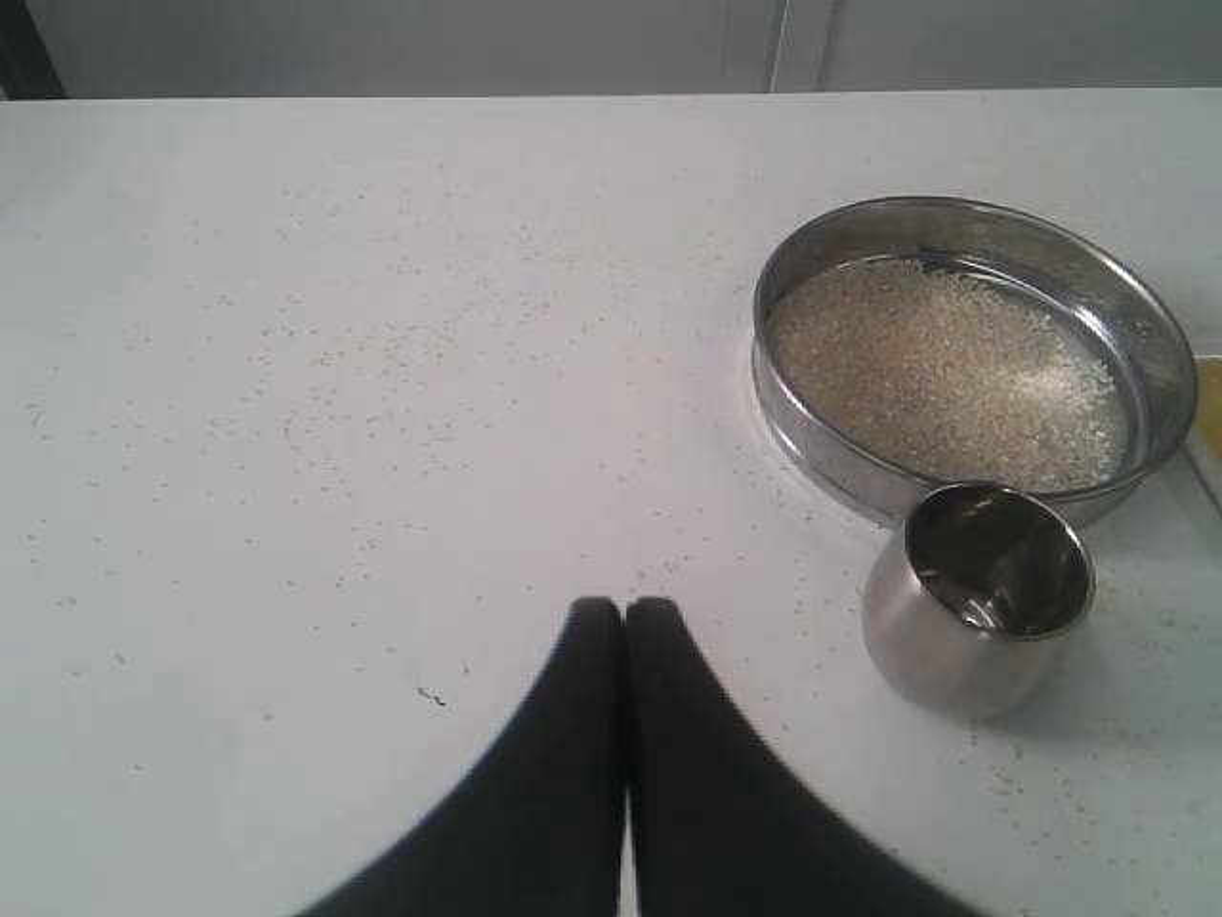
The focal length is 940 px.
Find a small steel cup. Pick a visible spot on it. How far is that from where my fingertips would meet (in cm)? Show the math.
Where the fingertips would meet: at (621, 666), depth ≈ 12.0 cm
Small steel cup: at (978, 593), depth ≈ 39.2 cm
Ahead = object depth - fingertip depth = 39.2 - 12.0 = 27.2 cm
Right of the fingertips ≈ 15.2 cm
Down from the fingertips ≈ 4.1 cm
Straight-line distance = √(ahead² + right² + down²) = √(27.2² + 15.2² + 4.1²) = 31.4 cm
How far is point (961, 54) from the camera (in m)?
1.064
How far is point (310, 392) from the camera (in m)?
0.480
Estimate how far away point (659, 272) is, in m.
0.549
